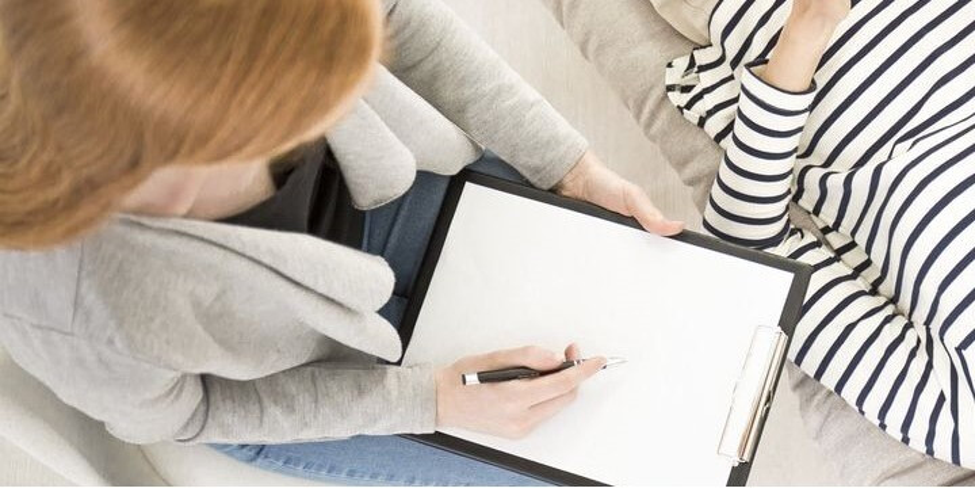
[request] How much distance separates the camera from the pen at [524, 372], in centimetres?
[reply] 112.6 centimetres
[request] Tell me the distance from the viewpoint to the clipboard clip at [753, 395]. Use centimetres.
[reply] 114.0 centimetres
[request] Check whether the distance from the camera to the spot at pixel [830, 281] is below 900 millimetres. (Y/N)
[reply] N
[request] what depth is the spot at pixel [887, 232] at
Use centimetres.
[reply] 121.9 centimetres
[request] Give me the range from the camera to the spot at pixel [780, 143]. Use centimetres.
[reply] 123.4 centimetres
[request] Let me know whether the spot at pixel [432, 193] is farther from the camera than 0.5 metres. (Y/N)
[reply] Y
